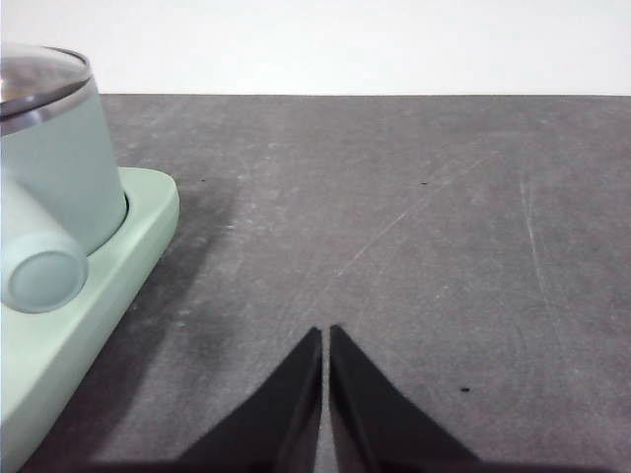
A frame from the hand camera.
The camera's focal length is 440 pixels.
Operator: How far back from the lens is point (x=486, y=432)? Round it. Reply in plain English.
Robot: I'd say 0.23 metres.
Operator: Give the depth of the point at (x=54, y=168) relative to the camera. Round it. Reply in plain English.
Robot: Somewhere near 0.23 metres.
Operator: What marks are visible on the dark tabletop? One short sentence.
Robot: It has faint light scratches and a few small black specks.
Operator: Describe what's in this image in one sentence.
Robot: A dark grey, scuffed surface with part of a pale green pot-like item with a handle and a metal-rimmed lid on a matching base at the left, and dark gripper tips at the bottom.
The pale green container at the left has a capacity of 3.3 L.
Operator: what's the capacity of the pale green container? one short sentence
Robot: The pale green container's capacity is 3.3 L.
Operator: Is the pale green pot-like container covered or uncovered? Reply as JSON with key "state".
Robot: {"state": "covered"}
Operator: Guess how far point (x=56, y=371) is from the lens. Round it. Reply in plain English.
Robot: About 0.20 metres.
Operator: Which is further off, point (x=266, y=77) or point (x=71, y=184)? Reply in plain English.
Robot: Point (x=266, y=77), it's more distant.
